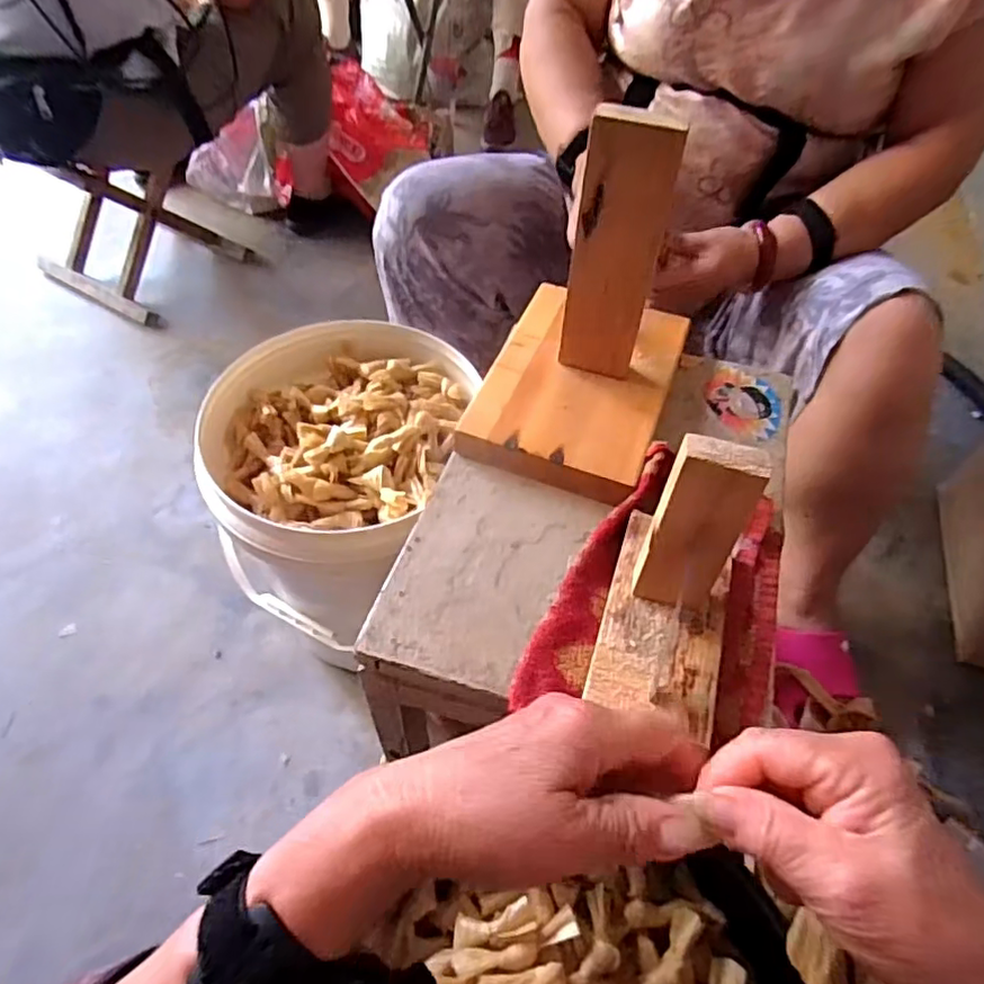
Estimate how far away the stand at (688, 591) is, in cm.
36.2
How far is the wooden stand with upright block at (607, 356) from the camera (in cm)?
47.2
